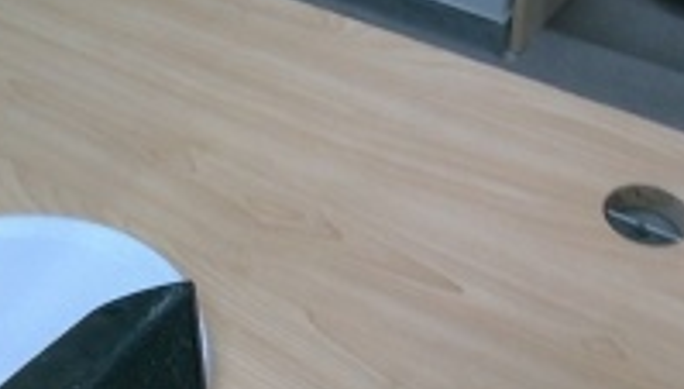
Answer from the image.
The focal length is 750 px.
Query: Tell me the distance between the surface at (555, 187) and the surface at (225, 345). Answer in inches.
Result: Around 7.9 in, point to point.
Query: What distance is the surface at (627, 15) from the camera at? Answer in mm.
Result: Roughly 1737 mm from the viewpoint.
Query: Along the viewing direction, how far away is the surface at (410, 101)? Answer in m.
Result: 0.484 m from the camera.
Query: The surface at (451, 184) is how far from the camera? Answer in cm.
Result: Approximately 42.2 cm.
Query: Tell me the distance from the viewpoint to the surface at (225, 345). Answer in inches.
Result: 13.7 in or so.
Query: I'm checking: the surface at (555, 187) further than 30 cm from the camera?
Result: yes
